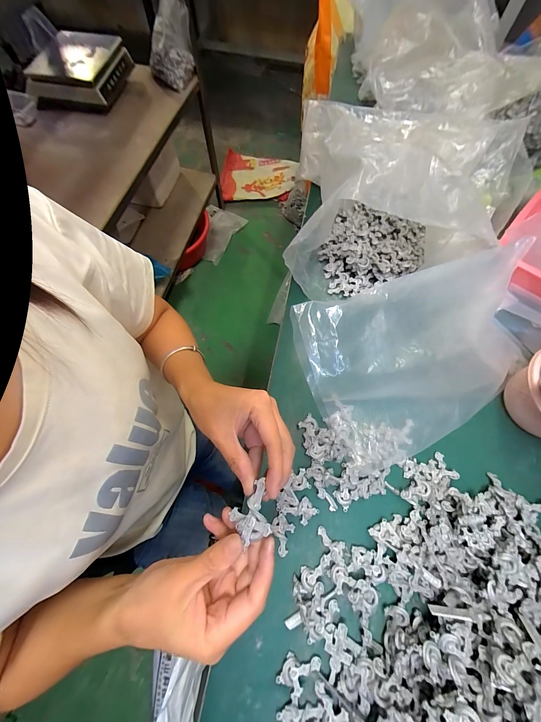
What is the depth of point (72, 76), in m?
0.899
